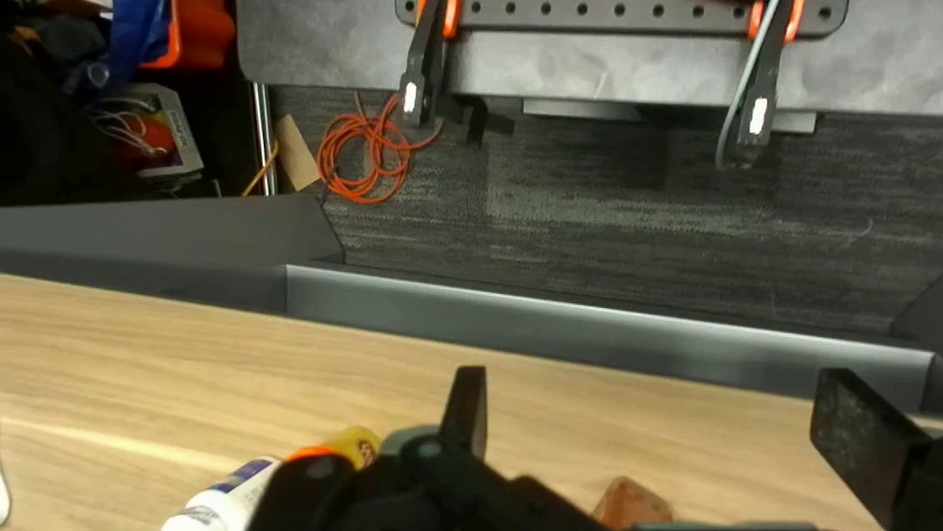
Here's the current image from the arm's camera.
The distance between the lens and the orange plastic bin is 132 cm.
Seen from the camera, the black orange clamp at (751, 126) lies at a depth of 38 cm.
